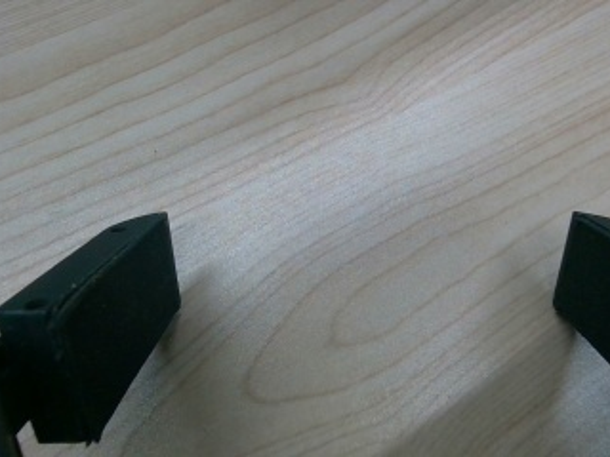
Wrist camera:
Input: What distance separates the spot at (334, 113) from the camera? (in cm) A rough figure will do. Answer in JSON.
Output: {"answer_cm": 11}
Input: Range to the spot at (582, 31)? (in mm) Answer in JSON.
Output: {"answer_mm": 120}
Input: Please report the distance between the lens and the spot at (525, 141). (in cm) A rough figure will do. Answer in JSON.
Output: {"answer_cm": 10}
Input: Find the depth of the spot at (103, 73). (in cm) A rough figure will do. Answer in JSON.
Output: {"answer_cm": 12}
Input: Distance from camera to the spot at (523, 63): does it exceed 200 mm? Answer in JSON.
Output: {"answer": false}
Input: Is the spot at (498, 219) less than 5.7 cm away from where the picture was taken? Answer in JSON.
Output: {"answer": false}
